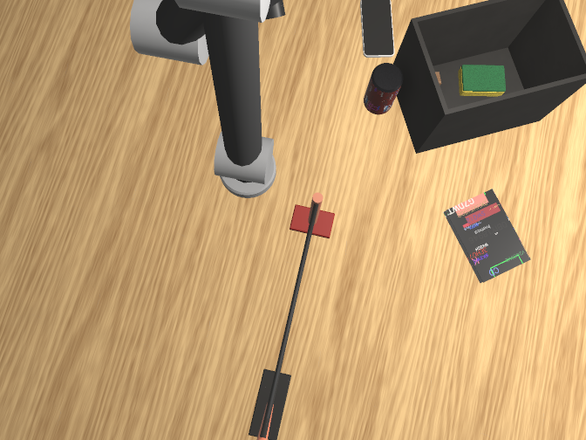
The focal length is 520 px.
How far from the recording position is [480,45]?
1.15 m

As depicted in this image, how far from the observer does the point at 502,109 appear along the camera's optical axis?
1.00 meters

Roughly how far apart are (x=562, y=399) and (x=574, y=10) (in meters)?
0.90

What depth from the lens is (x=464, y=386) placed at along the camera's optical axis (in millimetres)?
1053

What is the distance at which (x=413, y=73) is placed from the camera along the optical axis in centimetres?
103.5

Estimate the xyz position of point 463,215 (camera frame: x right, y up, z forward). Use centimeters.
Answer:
(36.8, 1.0, 110.5)

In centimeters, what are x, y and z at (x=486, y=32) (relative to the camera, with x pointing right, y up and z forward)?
(41.3, 40.0, 109.5)

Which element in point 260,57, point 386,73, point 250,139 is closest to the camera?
point 250,139

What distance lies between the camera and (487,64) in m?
1.19

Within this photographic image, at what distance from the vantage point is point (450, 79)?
1.18 meters

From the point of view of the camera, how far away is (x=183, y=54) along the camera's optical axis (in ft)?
2.58

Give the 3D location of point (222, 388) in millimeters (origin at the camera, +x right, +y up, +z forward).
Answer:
(-142, -341, 1049)

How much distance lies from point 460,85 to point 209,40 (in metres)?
0.69

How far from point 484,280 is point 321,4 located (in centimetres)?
73.3

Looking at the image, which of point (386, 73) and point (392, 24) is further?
point (392, 24)

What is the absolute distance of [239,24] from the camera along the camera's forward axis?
645 millimetres

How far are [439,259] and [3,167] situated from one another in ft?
3.17

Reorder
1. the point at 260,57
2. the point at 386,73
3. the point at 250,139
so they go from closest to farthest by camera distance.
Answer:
1. the point at 250,139
2. the point at 386,73
3. the point at 260,57

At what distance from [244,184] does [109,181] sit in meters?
0.30

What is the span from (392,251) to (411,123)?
0.28 m

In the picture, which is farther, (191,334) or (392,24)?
(392,24)

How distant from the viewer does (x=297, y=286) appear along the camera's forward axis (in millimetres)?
949
